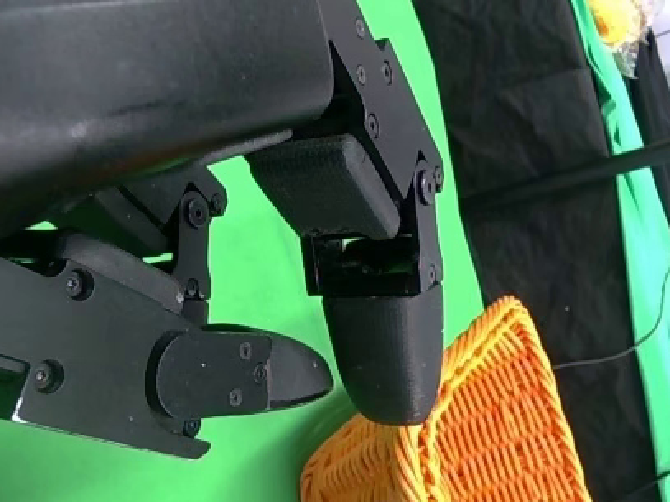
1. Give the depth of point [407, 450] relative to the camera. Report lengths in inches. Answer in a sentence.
From the viewpoint of this photo, point [407, 450] is 9.1 inches away.
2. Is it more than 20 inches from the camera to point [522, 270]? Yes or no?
Yes.
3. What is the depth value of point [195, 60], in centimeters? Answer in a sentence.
In this image, the depth of point [195, 60] is roughly 6.6 centimeters.
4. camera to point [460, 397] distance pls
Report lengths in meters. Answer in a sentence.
The camera sees point [460, 397] at a depth of 0.388 meters.
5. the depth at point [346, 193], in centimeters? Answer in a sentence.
Relative to the camera, point [346, 193] sits at a depth of 11.1 centimeters.
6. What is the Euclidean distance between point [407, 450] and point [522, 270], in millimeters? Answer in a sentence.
The real-world distance between point [407, 450] and point [522, 270] is approximately 633 millimeters.
